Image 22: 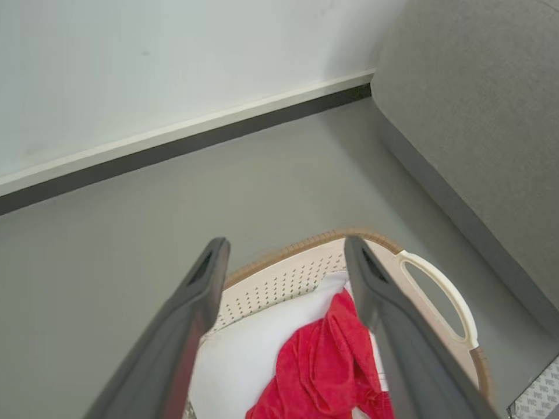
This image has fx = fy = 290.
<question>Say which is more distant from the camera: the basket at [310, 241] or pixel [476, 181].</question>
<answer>Pixel [476, 181] is deeper.</answer>
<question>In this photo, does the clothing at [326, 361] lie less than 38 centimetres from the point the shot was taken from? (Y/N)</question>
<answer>Y</answer>
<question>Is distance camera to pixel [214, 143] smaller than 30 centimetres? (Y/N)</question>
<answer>N</answer>
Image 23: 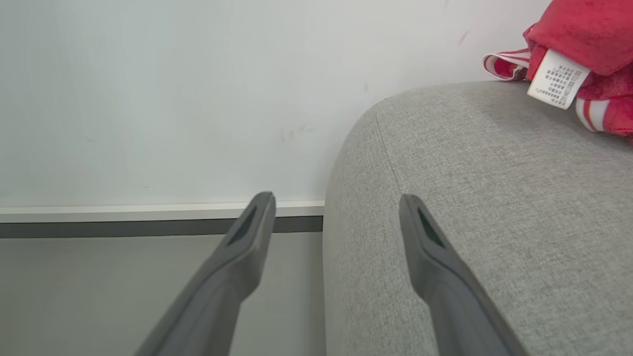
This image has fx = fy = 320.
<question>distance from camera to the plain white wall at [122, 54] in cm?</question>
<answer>Roughly 40.4 centimetres.</answer>
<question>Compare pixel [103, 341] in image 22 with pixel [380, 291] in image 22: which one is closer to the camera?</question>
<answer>Pixel [380, 291] in image 22, I think.</answer>
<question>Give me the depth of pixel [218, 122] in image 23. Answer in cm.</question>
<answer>Estimated at 46.5 centimetres.</answer>
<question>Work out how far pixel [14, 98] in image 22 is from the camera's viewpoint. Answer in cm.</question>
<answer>Roughly 36.2 centimetres.</answer>
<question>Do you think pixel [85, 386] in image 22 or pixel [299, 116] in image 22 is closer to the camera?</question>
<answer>Pretty sure it's pixel [85, 386] in image 22.</answer>
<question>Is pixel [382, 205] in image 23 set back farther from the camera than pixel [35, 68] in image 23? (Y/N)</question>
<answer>N</answer>
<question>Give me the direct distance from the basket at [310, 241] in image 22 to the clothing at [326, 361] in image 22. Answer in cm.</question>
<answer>Around 13.3 centimetres, point to point.</answer>
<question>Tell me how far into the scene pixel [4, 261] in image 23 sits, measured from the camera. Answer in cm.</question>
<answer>Around 53.1 centimetres.</answer>
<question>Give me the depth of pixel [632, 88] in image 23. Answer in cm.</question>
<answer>Its depth is about 15.9 centimetres.</answer>
